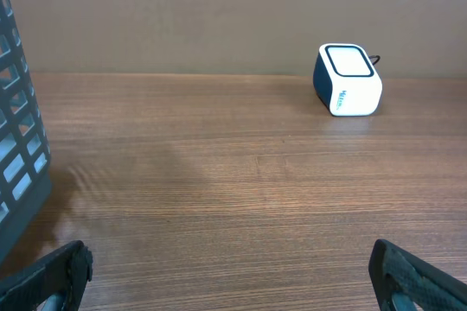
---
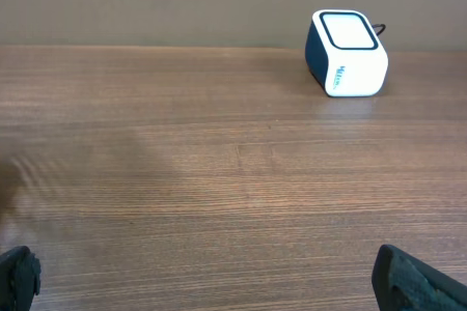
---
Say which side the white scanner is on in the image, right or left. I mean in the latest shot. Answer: right
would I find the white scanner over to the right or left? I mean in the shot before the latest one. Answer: right
